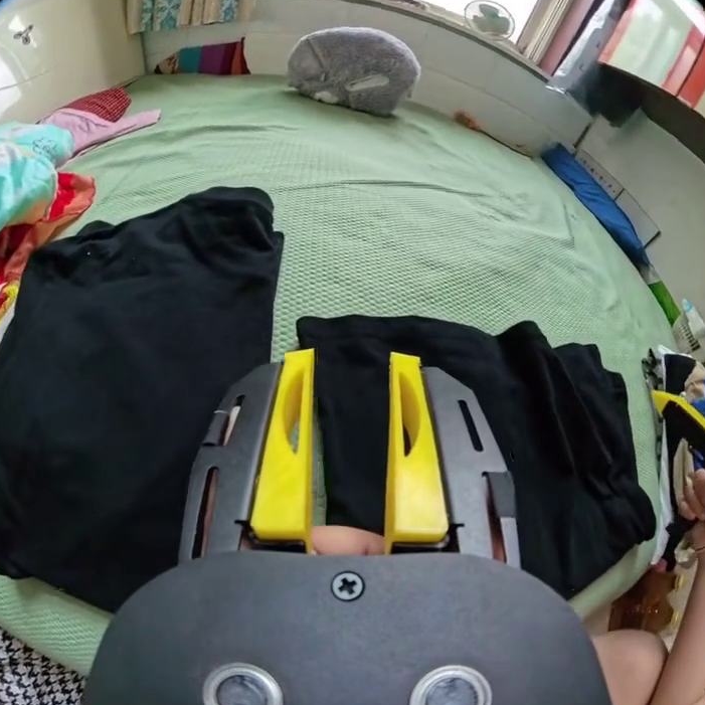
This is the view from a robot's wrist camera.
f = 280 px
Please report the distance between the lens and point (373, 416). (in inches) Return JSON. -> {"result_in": 10.1}
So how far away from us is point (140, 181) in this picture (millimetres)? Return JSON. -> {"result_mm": 373}
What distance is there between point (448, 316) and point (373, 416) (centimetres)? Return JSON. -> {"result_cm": 17.4}
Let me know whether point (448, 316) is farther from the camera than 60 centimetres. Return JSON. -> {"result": false}
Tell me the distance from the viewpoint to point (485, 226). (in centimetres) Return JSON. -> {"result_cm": 49.6}
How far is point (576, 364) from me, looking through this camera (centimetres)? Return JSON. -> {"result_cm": 35.1}
